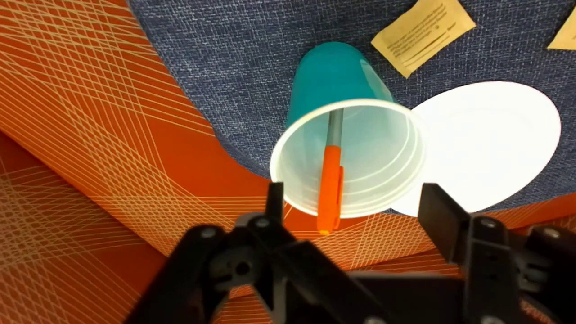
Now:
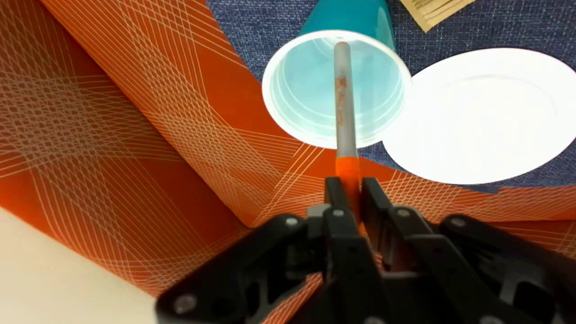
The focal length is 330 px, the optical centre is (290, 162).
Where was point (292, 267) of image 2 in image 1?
on the gripper
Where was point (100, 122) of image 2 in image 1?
[41, 219]
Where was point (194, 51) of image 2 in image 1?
[146, 124]
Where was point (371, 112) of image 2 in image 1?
[383, 170]
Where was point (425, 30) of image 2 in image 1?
[406, 76]
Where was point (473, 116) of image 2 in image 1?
[459, 149]
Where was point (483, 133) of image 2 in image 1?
[469, 164]
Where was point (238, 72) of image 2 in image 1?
[196, 139]
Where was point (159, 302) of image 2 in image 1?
on the gripper
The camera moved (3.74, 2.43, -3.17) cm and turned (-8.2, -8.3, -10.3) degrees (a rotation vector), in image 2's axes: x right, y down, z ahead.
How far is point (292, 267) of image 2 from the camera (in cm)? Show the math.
In image 1: it moves with the camera, so can't triangulate
Depth: about 12.2 cm
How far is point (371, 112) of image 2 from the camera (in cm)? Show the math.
In image 1: (383, 170)
Lens distortion: small
Without the rotation = (383, 170) rotated by (8.2, 8.3, 10.3) degrees = (439, 144)
Shift in x = 439 - 371 = 68 px
Pixels from centre = 439 - 290 = 149 px
Depth = (focal length * move right - pixels from centre * move ahead) / shift = (330 * 3.74 - 149 * (-3.17)) / 68 = (1234.2 - (-472.33)) / 68 = 1706.53 / 68 = 25.1 cm
